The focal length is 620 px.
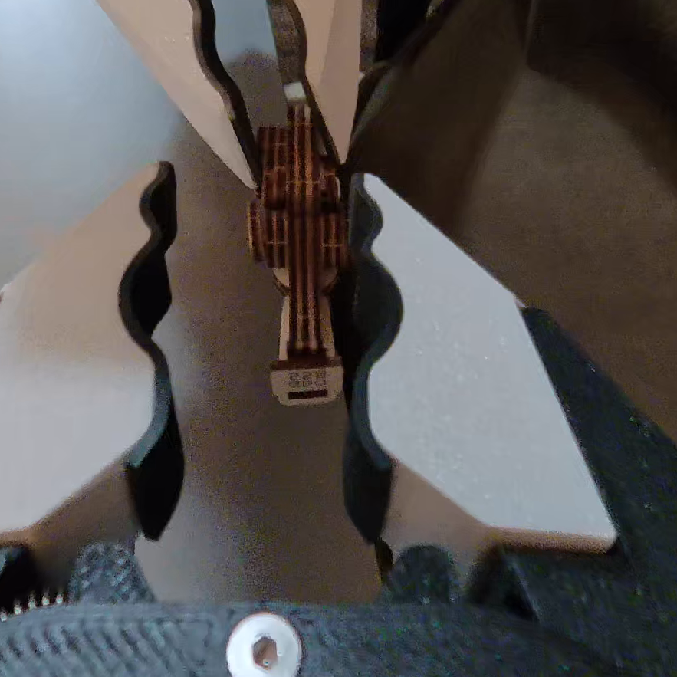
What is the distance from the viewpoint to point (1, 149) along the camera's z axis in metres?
0.212

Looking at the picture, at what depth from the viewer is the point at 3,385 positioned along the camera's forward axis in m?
0.077

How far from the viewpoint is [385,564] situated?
8.12 inches

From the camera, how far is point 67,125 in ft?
0.726

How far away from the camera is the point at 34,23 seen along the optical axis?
0.229m

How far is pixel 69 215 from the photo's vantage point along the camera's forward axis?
0.212 m

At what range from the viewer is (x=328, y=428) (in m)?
0.217

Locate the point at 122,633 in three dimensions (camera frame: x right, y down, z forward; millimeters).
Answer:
(-18, 24, 55)

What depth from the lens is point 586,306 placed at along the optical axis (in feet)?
0.650

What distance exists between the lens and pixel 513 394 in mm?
83
